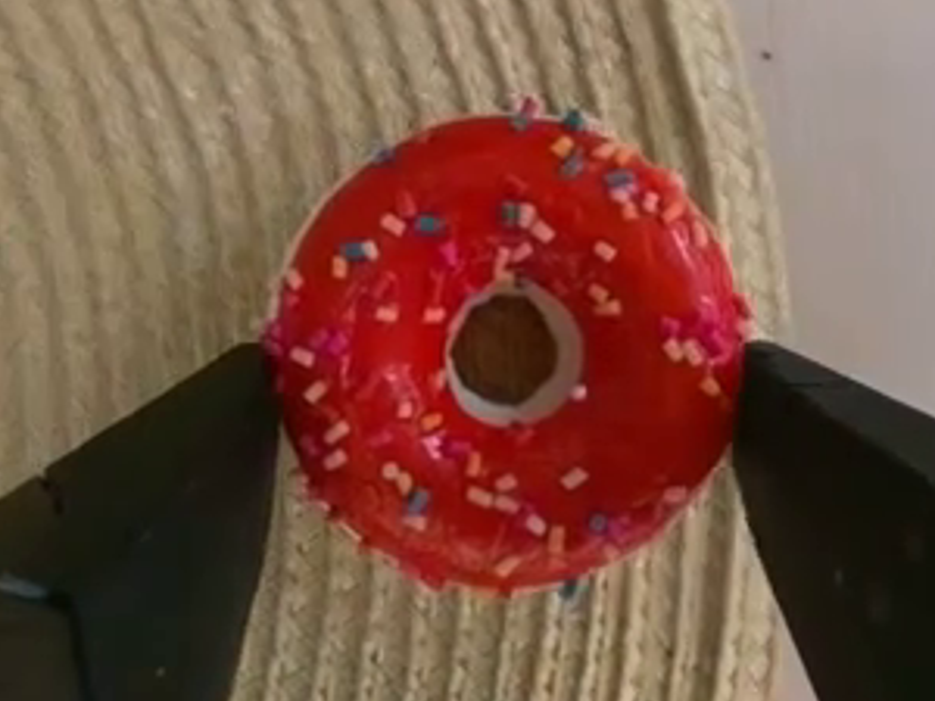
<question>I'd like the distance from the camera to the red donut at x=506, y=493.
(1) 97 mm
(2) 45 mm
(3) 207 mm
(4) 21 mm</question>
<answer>(1) 97 mm</answer>
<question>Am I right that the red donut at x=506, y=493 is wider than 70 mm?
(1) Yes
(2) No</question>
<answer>(2) No</answer>
